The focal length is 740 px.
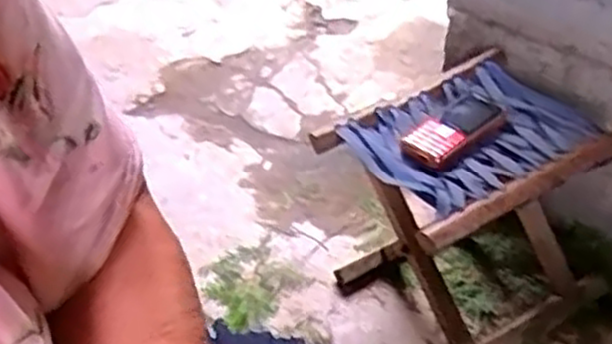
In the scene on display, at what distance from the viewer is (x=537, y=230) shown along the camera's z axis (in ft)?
2.81

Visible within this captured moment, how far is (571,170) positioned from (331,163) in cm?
49.0

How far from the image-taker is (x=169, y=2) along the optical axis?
1.51 m

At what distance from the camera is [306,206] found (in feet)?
3.53

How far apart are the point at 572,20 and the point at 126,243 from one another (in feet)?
2.13

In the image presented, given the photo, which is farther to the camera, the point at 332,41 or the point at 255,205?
the point at 332,41

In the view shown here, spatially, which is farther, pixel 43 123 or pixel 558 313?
pixel 558 313

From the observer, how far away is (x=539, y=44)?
0.87 metres

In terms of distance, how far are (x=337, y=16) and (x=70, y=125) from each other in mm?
1228

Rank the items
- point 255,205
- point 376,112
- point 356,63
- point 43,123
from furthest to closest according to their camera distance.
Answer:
1. point 356,63
2. point 255,205
3. point 376,112
4. point 43,123

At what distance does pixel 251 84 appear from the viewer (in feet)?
4.28

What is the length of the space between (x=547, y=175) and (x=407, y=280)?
28.8 cm

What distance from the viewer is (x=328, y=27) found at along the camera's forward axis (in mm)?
1435

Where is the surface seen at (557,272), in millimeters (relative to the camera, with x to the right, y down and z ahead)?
(299, 119, 860)

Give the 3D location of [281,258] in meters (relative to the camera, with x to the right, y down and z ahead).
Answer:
(-0.033, 0.117, 1.004)

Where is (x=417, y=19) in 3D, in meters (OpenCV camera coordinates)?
(0.217, -0.296, 1.449)

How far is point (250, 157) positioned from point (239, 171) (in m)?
0.03

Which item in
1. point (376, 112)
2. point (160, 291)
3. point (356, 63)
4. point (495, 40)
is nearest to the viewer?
point (160, 291)

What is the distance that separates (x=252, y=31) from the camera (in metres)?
1.45

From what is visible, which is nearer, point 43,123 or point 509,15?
point 43,123

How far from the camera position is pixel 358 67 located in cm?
133.0

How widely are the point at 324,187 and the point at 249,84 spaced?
0.30 metres

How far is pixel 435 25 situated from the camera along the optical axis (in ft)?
4.64
